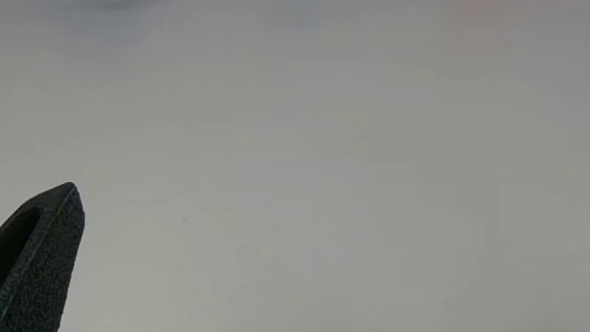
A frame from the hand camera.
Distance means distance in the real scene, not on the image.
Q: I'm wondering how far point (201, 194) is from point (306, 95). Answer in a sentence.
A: A straight line from point (306, 95) to point (201, 194) would be 10.5 cm long.
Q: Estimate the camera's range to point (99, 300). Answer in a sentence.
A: The distance between the lens and point (99, 300) is 27.6 cm.
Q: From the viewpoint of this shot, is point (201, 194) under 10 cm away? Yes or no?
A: no
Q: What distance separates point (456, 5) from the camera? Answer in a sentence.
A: Measured from the camera, point (456, 5) is 49.9 cm away.
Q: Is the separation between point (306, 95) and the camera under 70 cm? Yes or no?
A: yes
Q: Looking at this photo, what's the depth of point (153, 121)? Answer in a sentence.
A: From the viewpoint of this photo, point (153, 121) is 38.4 cm away.
